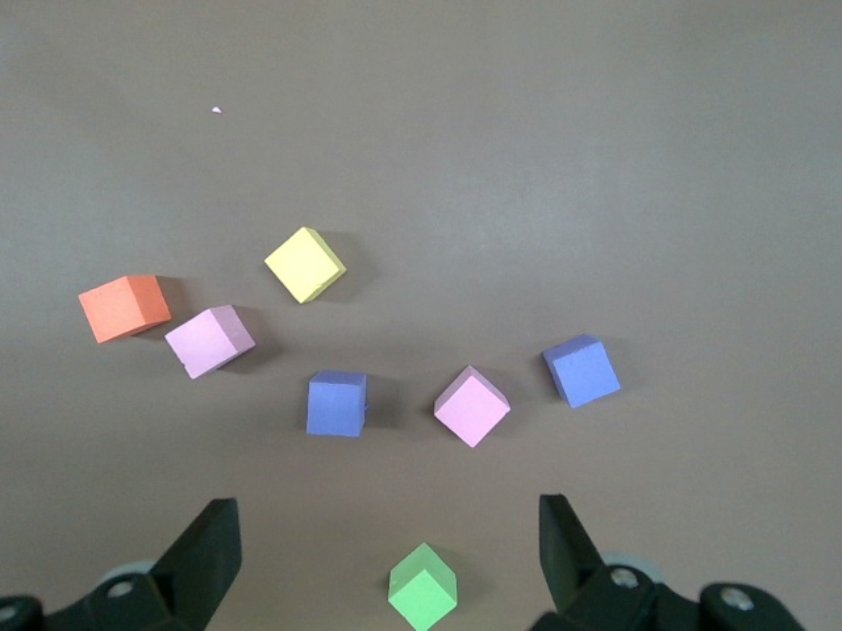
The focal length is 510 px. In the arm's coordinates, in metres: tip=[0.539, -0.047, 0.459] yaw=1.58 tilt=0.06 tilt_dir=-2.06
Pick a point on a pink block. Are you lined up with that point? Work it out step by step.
Pink block: pixel (471, 406)
Where the gripper would land: (433, 333)
Error right in the picture ≈ 0.044 m
Error up in the picture ≈ -0.075 m
Picture right, in the arm's axes = (cos(yaw), sin(yaw)) = (cos(1.58), sin(1.58)) = (-0.009, 1.000)
Picture up, in the arm's axes = (-sin(yaw), cos(yaw)) = (-1.000, -0.009)
Move = error right × picture right + error up × picture up = 0.044 × (-0.009, 1.000) + (-0.075) × (-1.000, -0.009) = (0.075, 0.045) m
Target = tip + move = (0.539, -0.047) + (0.075, 0.045) = (0.614, -0.002) m
Length of the move = √(0.075² + 0.045²) = 0.087 m
Lined up (within 0.02 m)? 0.087 ≥ 0.02, so no
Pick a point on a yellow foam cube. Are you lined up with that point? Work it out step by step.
Yellow foam cube: pixel (305, 263)
Where the gripper would land: (433, 333)
Error right in the picture ≈ -0.137 m
Error up in the picture ≈ 0.086 m
Picture right, in the arm's axes = (cos(yaw), sin(yaw)) = (cos(1.58), sin(1.58)) = (-0.009, 1.000)
Picture up, in the arm's axes = (-sin(yaw), cos(yaw)) = (-1.000, -0.009)
Move = error right × picture right + error up × picture up = -0.137 × (-0.009, 1.000) + 0.086 × (-1.000, -0.009) = (-0.085, -0.138) m
Target = tip + move = (0.539, -0.047) + (-0.085, -0.138) = (0.454, -0.185) m
Length of the move = √((-0.085)² + (-0.138)²) = 0.162 m
Lined up (within 0.02 m)? 0.162 ≥ 0.02, so no
